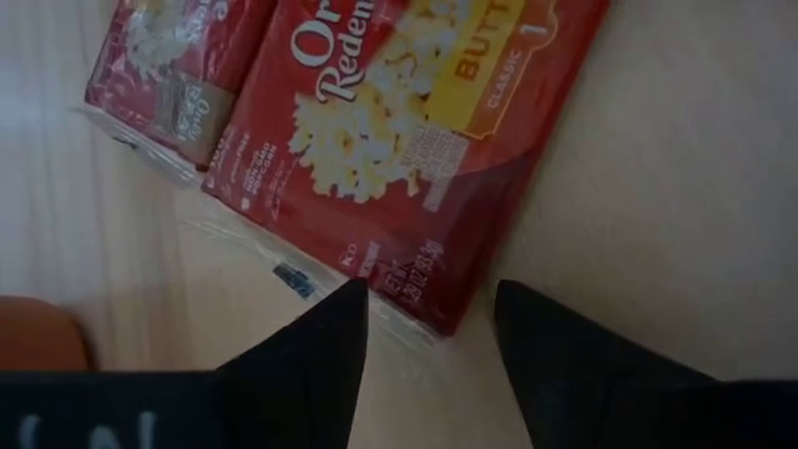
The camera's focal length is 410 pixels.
Operator: Should the hand be moved left or right to match up with the red popcorn bag at (389, 130)? Tell me briefly.
Robot: Pretty sure it's left.
Operator: Along the direction of approach, how far does the red popcorn bag at (389, 130) lie ahead of the tips in inches? Tell me briefly.
Robot: The red popcorn bag at (389, 130): 0.9 inches.
Operator: Up or down from the gripper's aim in the wrist cam: how far to the red popcorn bag at (389, 130) in inches? Tell me briefly.
Robot: Go 1.7 inches up.
